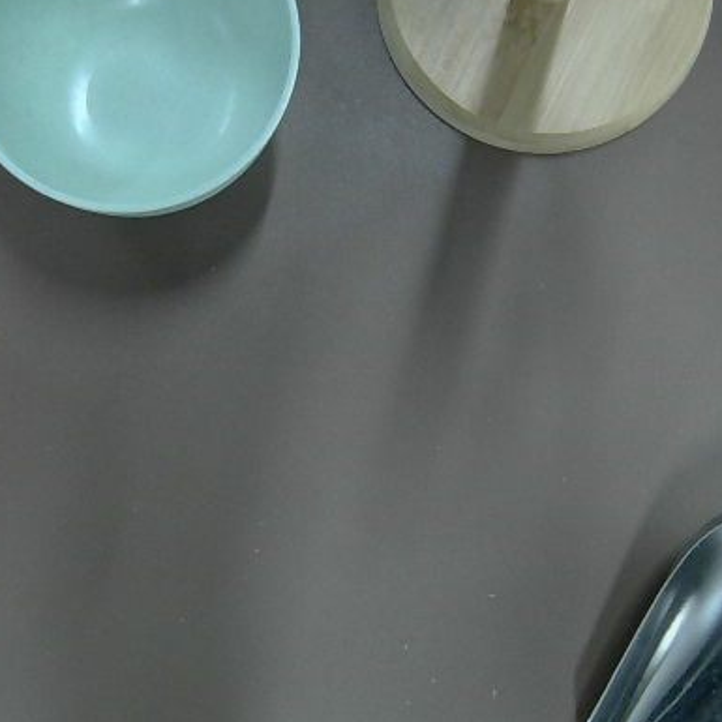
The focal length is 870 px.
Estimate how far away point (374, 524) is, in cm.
38.2
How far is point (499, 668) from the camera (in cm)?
38.0
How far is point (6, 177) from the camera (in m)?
0.386
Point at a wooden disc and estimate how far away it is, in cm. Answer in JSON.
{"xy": [546, 77], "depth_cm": 37.9}
